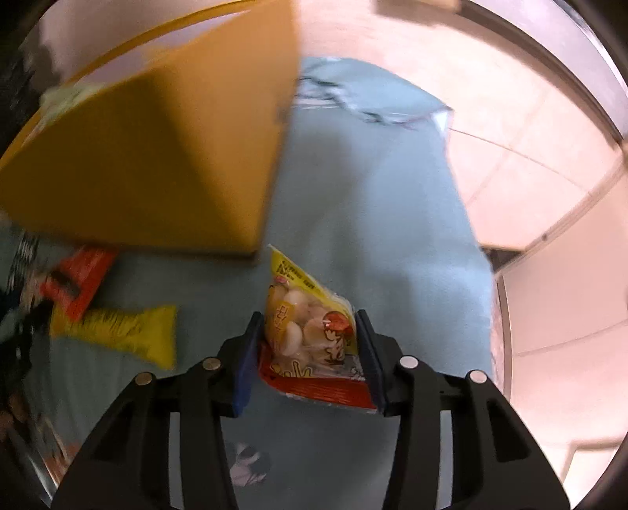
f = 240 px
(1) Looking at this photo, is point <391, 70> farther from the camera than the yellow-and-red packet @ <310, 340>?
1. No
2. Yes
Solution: 2
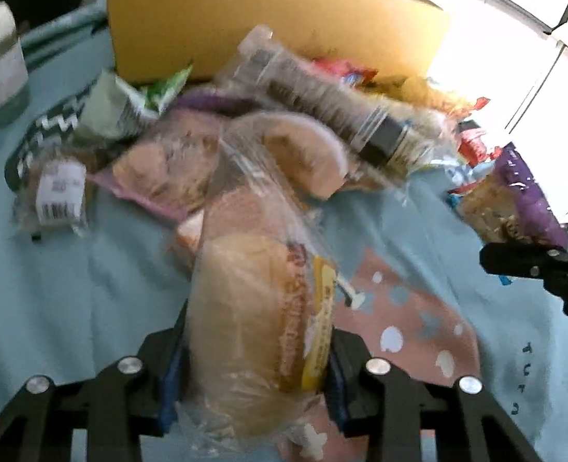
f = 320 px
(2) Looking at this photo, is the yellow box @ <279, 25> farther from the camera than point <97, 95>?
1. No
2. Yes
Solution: 2
